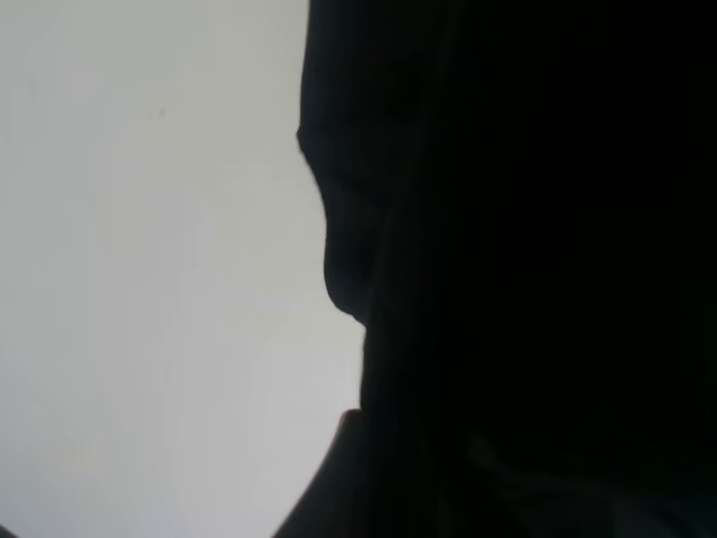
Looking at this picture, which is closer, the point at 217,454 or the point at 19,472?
the point at 217,454

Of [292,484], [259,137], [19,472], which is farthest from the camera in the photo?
[19,472]

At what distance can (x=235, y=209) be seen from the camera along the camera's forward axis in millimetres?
255

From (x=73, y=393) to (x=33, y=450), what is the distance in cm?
8.1

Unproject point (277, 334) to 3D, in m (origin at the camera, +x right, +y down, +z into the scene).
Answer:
(-0.033, 0.028, 0.276)

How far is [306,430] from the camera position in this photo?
0.29m

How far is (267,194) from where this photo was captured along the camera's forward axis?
0.802 ft

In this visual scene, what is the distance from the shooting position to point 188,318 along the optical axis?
0.986 feet

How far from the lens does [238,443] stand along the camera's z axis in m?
0.33

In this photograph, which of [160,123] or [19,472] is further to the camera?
[19,472]

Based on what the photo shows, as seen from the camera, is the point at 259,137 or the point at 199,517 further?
the point at 199,517

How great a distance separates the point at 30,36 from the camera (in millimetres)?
263

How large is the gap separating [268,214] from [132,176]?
0.211 ft

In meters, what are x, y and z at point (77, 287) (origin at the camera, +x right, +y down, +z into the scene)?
(-0.135, 0.011, 0.331)

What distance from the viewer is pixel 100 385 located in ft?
1.19

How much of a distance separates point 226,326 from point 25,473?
10.07 inches

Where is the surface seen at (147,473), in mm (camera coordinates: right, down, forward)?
(-116, 115, 381)

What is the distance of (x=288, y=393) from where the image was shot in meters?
0.29

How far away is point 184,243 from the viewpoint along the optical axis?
0.914 feet

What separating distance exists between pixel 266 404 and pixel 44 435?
0.640 ft

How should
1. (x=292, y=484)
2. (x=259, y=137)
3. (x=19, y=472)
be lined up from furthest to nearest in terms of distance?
(x=19, y=472) → (x=292, y=484) → (x=259, y=137)

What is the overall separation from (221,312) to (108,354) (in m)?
0.09

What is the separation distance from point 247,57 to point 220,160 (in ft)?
0.14
